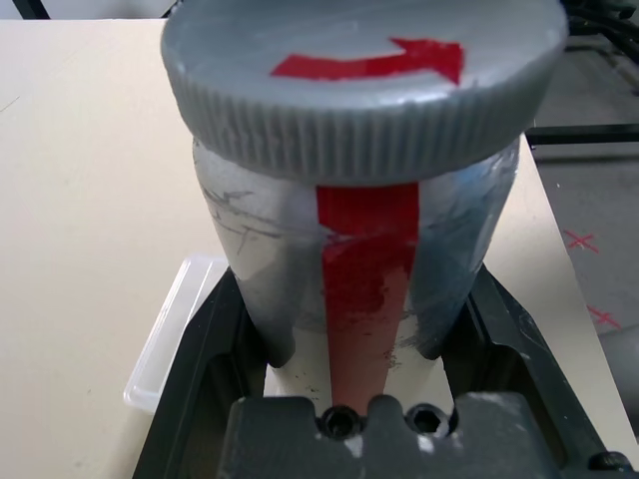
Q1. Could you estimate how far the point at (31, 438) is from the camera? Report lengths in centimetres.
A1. I'd say 21.8 centimetres.

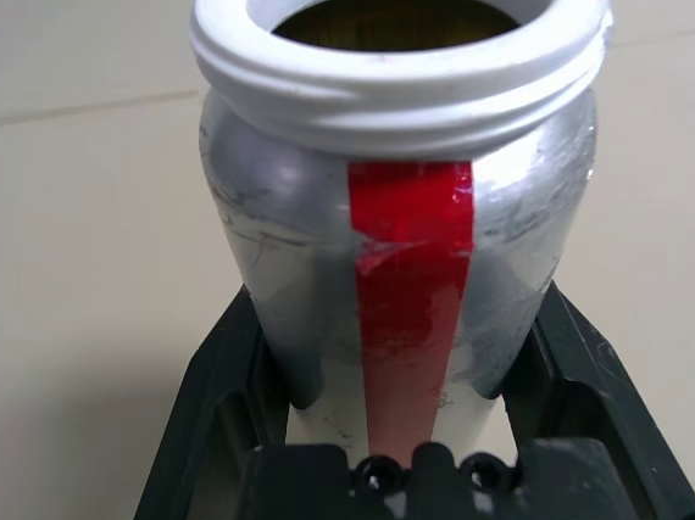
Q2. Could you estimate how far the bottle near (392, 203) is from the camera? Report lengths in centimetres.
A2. I'd say 5.3 centimetres.

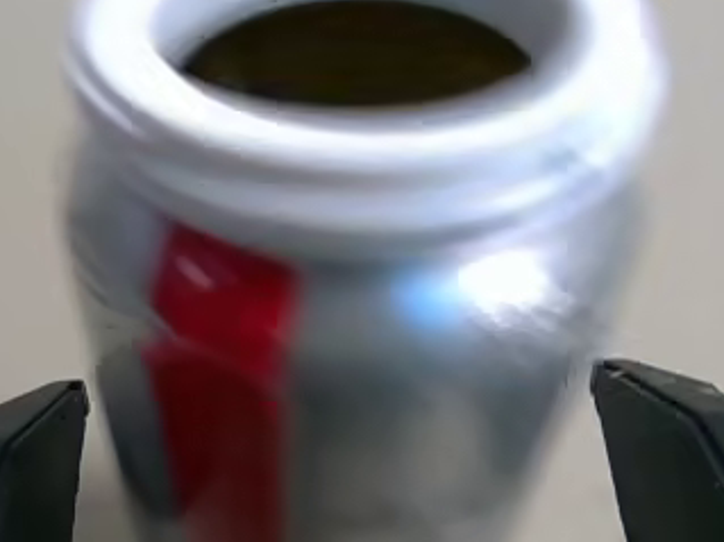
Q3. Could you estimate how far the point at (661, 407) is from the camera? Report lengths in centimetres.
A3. I'd say 10.7 centimetres.

